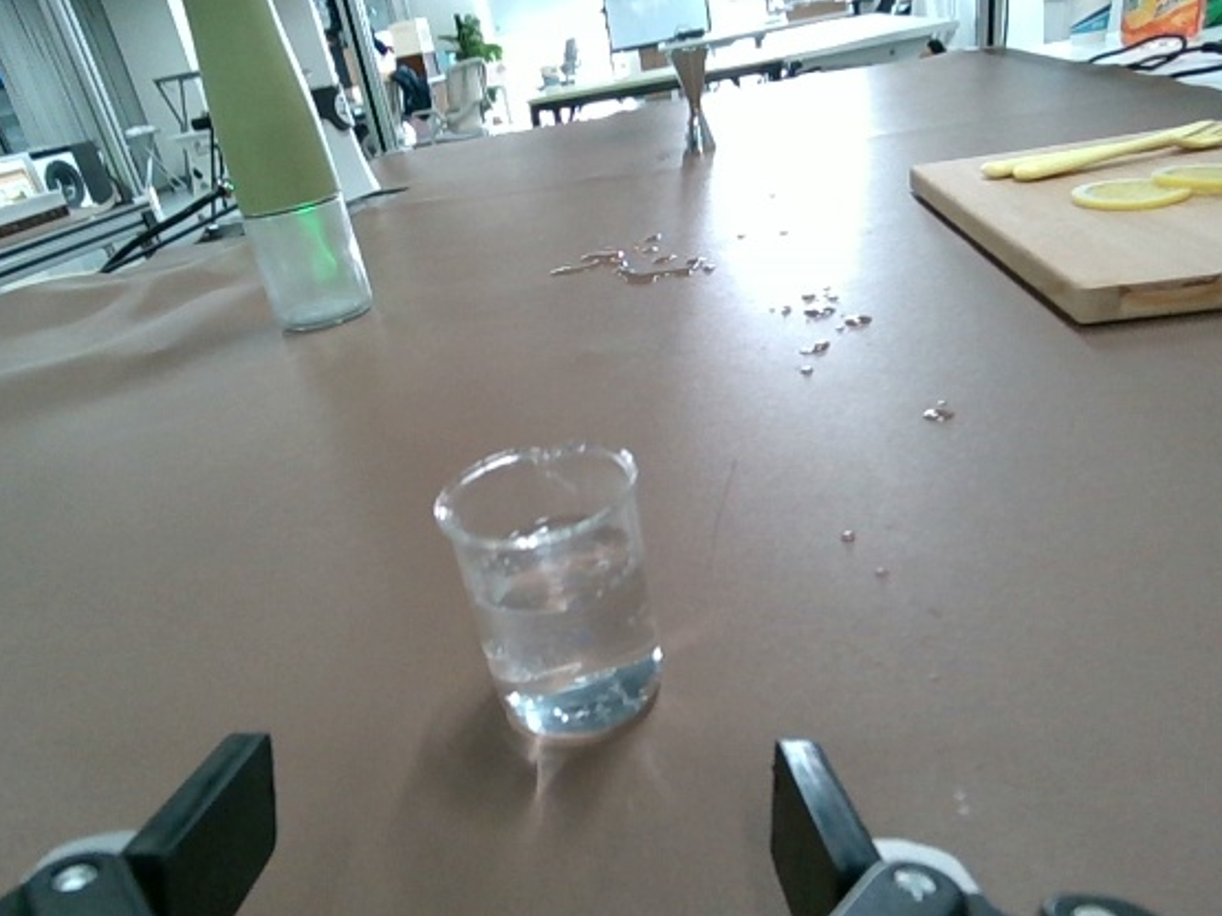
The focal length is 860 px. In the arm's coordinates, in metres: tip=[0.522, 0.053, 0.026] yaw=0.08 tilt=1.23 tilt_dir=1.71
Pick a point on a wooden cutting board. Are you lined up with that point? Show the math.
Wooden cutting board: pixel (1170, 260)
Spot straight below the gripper: (565, 867)
Gap right in the image ≈ 0.279 m
Gap up in the image ≈ 0.254 m
Image right, in the arm's axes = (cos(yaw), sin(yaw)) = (cos(0.08), sin(0.08)) = (0.997, 0.080)
Image up, in the arm's axes = (-sin(yaw), cos(yaw)) = (-0.080, 0.997)
Move = gap right · image right + gap up · image up = 0.279 · (0.997, 0.080) + 0.254 · (-0.080, 0.997) = (0.258, 0.276) m
Target = tip + move = (0.522, 0.053) + (0.258, 0.276) = (0.780, 0.329) m
Distance to move = √(0.258² + 0.276²) = 0.378 m
Lined up (within 0.02 m)? 0.378 ≥ 0.02, so no
